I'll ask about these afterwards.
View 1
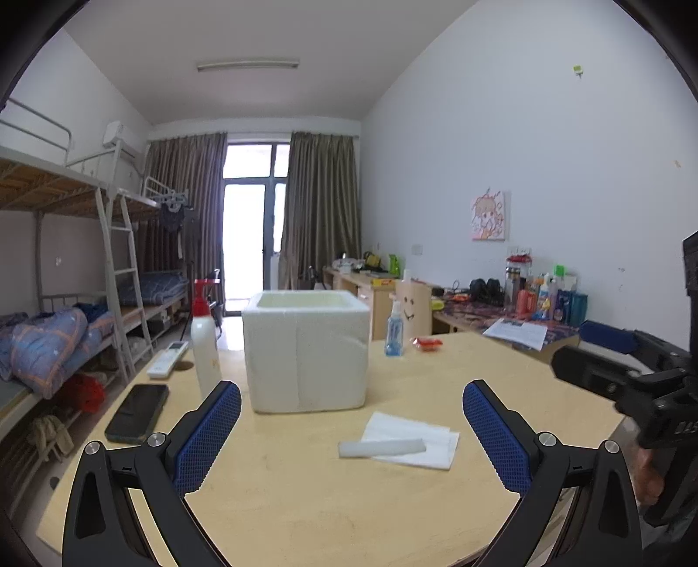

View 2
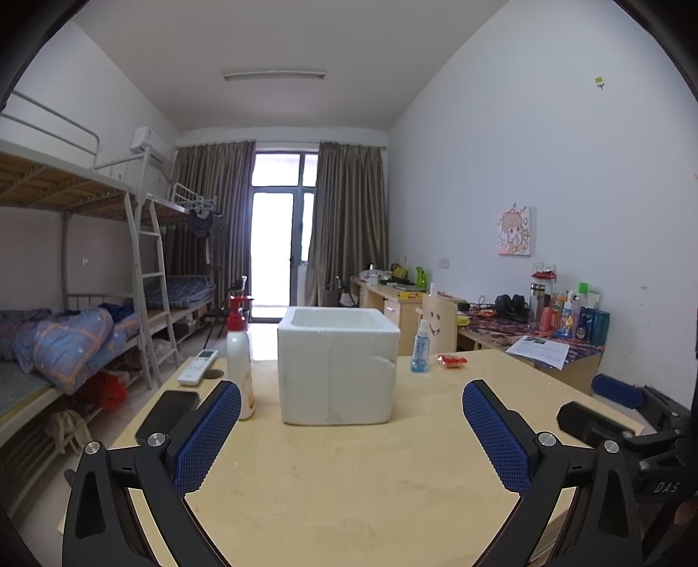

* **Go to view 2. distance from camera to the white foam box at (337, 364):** 38 cm
